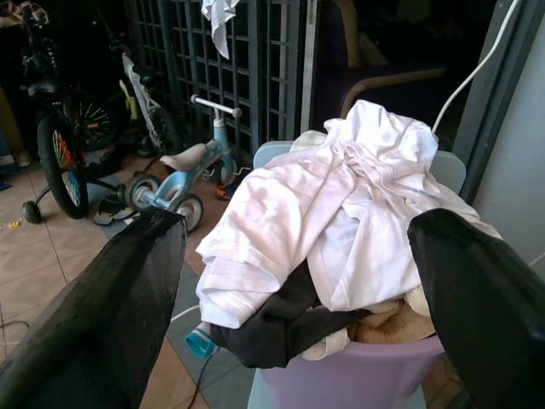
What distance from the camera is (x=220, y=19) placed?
1.40 metres

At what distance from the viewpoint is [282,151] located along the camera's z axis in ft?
2.00

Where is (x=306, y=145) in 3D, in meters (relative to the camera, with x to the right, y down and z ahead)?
(0.055, -0.092, 0.565)

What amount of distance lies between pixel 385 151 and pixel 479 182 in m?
0.61

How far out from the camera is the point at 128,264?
0.07m

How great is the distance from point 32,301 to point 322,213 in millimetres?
1149

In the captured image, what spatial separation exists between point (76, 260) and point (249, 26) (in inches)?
43.14

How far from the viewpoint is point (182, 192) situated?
1.40m

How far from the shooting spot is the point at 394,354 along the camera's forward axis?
30.4cm

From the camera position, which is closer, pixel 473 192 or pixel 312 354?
pixel 312 354

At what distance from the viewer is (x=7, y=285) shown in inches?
45.60

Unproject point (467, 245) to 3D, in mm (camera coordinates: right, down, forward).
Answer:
(43, 10, 76)

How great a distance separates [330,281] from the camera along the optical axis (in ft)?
1.08

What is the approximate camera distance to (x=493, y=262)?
2.75 inches

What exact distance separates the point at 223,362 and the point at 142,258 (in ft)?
3.19

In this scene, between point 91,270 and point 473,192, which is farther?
point 473,192

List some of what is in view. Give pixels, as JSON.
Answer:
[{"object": "lilac basket", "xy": [349, 375]}]

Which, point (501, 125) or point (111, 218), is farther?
point (111, 218)
